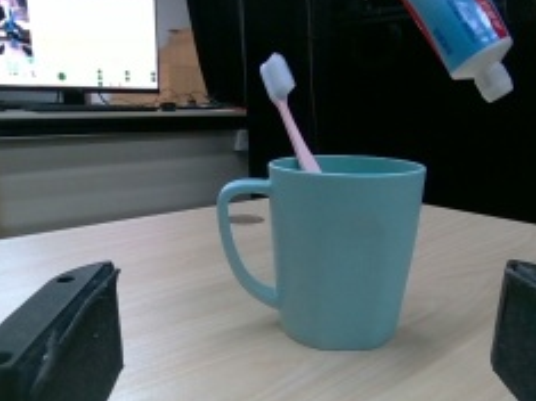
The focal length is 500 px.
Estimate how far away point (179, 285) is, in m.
0.374
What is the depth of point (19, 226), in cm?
144.3
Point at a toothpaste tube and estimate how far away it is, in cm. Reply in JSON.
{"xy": [455, 12], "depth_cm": 28.0}
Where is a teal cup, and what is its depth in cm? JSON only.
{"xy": [347, 208], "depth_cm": 24.6}
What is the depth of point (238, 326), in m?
0.310
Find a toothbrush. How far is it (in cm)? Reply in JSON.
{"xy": [277, 74], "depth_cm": 31.2}
